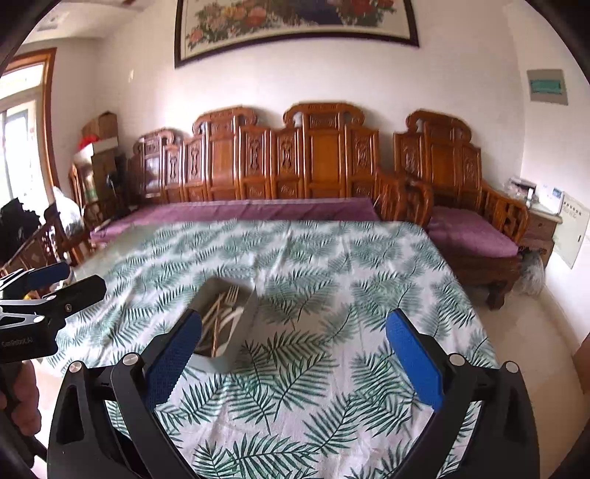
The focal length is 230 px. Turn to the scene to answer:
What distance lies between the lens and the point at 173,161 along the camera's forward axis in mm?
1536

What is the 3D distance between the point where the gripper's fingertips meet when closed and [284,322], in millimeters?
329

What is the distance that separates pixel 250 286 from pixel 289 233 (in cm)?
33.6

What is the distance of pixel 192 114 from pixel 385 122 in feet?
4.597

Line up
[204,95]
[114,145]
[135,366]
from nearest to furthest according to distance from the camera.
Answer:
[135,366]
[204,95]
[114,145]

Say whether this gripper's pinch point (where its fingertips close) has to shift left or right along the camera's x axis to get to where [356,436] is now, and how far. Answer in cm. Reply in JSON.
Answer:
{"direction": "right", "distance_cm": 8.8}

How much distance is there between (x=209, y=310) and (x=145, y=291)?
0.244 m

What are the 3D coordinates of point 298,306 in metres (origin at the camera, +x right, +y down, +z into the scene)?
(0.009, 0.124, 0.476)

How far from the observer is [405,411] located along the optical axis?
0.248 m

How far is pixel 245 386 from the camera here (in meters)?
0.315

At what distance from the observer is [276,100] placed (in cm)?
128.8

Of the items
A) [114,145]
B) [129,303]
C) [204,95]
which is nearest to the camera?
[129,303]

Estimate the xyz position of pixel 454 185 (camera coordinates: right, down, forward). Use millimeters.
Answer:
(1086, -427, 1217)

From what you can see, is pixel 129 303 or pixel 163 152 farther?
pixel 163 152

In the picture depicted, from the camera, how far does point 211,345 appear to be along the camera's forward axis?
365 millimetres

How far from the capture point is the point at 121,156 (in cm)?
159.7

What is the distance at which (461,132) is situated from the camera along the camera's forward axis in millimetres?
1092

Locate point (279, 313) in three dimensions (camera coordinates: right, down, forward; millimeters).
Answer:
(-30, 135, 462)

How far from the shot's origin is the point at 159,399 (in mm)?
63

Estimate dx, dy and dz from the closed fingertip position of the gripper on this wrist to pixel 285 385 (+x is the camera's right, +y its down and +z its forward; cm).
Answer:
(-1.3, 18.2, 18.7)

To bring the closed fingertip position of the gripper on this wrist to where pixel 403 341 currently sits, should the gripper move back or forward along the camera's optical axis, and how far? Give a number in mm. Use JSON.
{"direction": "back", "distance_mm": 34}

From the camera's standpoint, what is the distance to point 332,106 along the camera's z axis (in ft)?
4.014

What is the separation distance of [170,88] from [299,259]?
1793mm

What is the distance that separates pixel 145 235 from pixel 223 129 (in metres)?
0.970

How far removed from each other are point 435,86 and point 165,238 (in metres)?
1.834

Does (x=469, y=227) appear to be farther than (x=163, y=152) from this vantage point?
No
